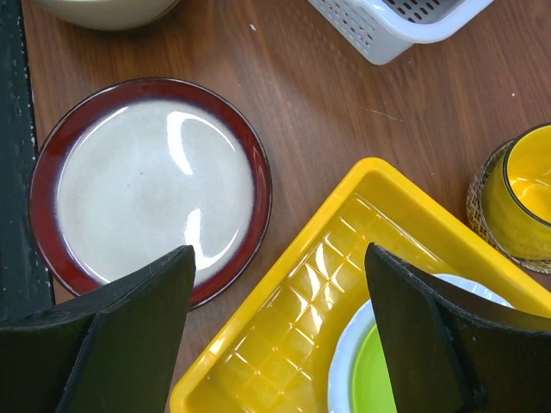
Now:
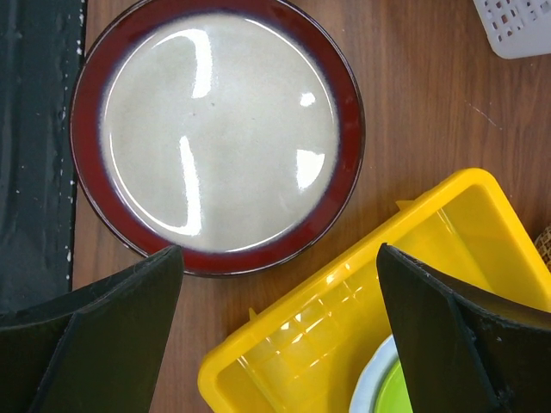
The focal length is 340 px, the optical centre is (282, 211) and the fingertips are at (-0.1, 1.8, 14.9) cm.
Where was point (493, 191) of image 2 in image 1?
[390, 173]
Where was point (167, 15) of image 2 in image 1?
[90, 117]
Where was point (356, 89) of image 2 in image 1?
[250, 126]
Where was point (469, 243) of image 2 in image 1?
[403, 225]
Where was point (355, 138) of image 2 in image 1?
[261, 164]
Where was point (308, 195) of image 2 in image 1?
[238, 223]
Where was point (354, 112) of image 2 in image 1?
[255, 144]
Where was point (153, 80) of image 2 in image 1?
[91, 169]
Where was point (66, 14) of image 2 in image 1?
[21, 140]
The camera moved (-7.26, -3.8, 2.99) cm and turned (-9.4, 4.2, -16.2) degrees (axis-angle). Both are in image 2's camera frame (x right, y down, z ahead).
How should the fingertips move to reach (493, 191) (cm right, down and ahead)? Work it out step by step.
Same point in image 1: (390, 173)
Lens distortion: small
Without the rotation = (390, 173) rotated by (9.4, -4.2, 16.2) degrees = (380, 146)
Shift in x = 380 - 493 = -113 px
Pixels from centre = 380 - 282 = 98 px
Depth = (focal length × move right - pixels from centre × move ahead) / shift = (340 × (-7.26) - 98 × 2.99) / (-113) = (-2468.4 - 293.02) / (-113) = -2761.42 / (-113) = 24.4 cm
Right of the camera ≈ 15.4 cm
Down from the camera ≈ -1.5 cm
From the fingertips = (right, down, depth) - fingertips = (15.4, -1.5, 24.4) - (-0.1, 1.8, 14.9) = (15.5, -3.3, 9.5) cm
Between the fingers? no
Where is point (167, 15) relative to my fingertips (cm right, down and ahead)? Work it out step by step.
Same point in image 1: (90, 117)
Lens distortion: small
Without the rotation = (90, 117) rotated by (9.4, -4.2, 16.2) degrees = (86, -13)
Shift in x = 86 - 167 = -81 px
Pixels from centre = 86 - 282 = -196 px
Depth = (focal length × move right - pixels from centre × move ahead) / shift = (340 × (-7.26) - (-196) × 2.99) / (-81) = (-2468.4 - (-586.04)) / (-81) = -1882.36 / (-81) = 23.2 cm
Right of the camera ≈ -8.0 cm
Down from the camera ≈ -13.6 cm
From the fingertips = (right, down, depth) - fingertips = (-8.0, -13.6, 23.2) - (-0.1, 1.8, 14.9) = (-7.9, -15.4, 8.3) cm
Between the fingers? no
